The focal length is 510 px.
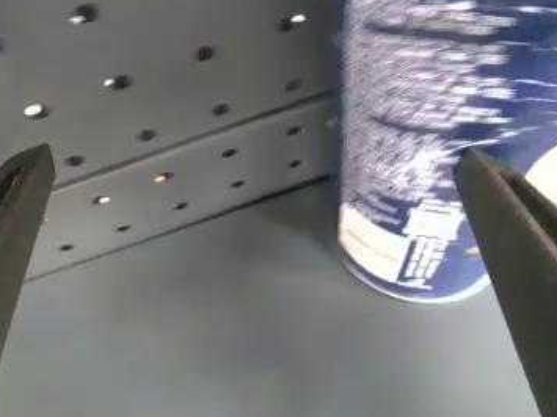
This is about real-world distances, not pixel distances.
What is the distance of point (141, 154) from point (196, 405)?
0.091 meters

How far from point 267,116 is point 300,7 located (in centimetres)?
4.3

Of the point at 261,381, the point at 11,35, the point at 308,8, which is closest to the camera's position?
the point at 11,35

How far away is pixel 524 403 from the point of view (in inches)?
7.12

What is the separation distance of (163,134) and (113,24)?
47 millimetres

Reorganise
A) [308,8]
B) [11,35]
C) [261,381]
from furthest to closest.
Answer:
[261,381]
[308,8]
[11,35]

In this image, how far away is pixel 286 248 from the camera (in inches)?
8.20

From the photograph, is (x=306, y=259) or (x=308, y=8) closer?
(x=308, y=8)

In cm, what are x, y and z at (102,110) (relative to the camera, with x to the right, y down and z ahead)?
(-5.1, -2.9, 14.4)

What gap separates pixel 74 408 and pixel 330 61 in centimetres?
15.2

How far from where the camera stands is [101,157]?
0.528ft

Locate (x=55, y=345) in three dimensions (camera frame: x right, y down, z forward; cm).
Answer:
(-8.8, 5.4, 19.4)

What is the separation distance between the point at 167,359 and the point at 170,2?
12.8 cm

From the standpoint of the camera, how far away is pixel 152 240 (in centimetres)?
21.3

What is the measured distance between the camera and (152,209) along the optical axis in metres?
0.196

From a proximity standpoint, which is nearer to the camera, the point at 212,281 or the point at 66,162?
the point at 66,162

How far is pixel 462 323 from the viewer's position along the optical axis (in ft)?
0.630

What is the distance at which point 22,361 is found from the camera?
192 mm

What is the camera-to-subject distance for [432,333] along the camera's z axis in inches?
7.51

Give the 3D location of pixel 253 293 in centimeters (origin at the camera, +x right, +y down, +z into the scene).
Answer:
(-1.0, 3.3, 20.0)

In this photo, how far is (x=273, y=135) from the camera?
18.5cm

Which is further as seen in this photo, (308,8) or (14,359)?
(14,359)

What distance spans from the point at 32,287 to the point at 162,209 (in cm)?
6.7
